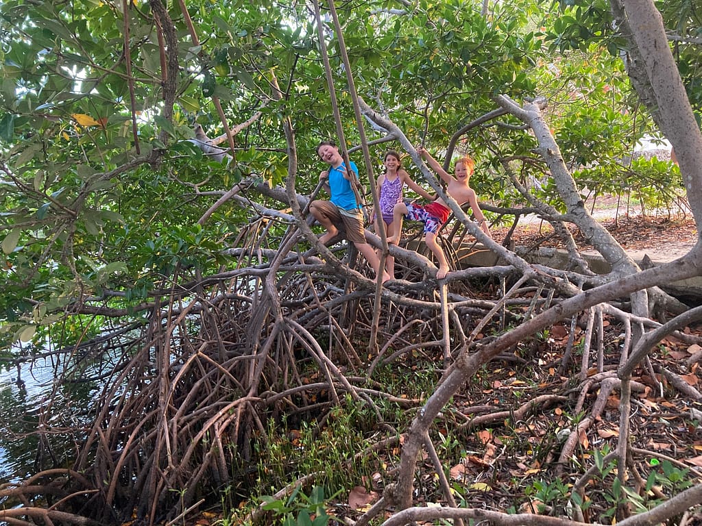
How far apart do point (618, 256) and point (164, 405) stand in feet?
10.3

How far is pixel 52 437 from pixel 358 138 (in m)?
3.80

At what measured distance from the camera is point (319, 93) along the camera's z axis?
10.3 ft

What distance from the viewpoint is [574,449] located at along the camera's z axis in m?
2.18

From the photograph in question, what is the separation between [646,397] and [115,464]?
330cm

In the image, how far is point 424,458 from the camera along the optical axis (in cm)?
243

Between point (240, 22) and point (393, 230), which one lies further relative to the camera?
point (393, 230)

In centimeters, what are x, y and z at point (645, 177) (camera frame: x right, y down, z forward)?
(271, -79, 458)

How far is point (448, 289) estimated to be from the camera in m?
4.62

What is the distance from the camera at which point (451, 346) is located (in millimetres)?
4070

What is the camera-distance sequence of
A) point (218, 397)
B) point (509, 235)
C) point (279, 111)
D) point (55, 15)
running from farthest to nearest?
point (509, 235)
point (218, 397)
point (279, 111)
point (55, 15)

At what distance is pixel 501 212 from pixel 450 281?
39.3 inches

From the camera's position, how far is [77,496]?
3189 millimetres

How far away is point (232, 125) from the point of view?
4258 mm

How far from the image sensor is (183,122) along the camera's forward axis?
173 centimetres

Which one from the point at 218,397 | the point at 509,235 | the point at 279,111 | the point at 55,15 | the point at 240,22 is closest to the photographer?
the point at 55,15

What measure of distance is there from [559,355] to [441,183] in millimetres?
1520

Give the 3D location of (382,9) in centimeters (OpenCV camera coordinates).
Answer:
(23, -185, 363)

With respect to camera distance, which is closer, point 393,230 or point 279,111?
point 279,111

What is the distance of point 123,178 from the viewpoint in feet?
6.79

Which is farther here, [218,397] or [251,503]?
[218,397]

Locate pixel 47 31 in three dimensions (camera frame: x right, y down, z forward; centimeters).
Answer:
(-80, -61, 132)

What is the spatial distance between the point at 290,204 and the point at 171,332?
120 cm
